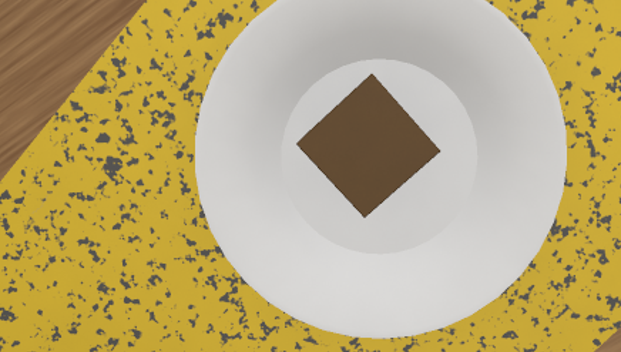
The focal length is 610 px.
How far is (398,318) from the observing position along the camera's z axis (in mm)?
262

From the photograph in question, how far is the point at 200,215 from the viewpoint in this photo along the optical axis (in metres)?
0.28

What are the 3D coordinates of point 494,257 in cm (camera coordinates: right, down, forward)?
(7.9, 3.5, 25.6)

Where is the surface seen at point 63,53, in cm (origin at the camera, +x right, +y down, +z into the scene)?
(-10.7, -5.3, 27.6)

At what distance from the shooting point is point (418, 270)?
0.27m

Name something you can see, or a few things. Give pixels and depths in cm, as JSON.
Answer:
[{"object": "plate", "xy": [439, 211], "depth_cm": 26.6}, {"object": "cube", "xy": [368, 146], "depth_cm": 22.6}]

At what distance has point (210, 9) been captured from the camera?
26.5 cm

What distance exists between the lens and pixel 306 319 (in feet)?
0.86

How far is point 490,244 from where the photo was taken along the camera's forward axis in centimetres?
25.7

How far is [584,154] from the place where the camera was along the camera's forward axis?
260 millimetres

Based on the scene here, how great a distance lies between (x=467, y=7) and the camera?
0.24 m
